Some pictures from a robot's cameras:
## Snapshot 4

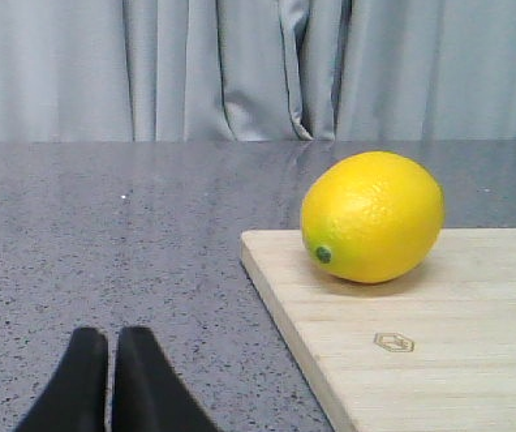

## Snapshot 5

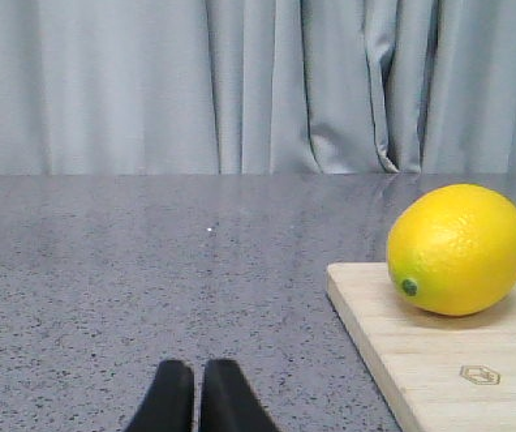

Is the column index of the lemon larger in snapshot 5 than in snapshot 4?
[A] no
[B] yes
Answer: [B] yes
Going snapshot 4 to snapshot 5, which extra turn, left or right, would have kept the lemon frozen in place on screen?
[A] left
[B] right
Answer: [B] right
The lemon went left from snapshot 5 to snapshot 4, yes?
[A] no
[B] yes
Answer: [B] yes
